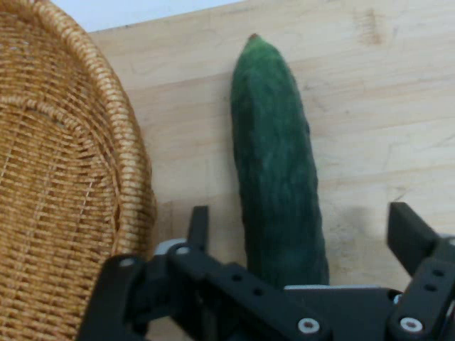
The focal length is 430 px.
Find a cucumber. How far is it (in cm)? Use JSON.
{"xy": [285, 246], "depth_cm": 18.7}
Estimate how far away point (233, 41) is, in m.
0.25
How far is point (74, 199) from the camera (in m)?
0.24
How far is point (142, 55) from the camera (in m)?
0.26
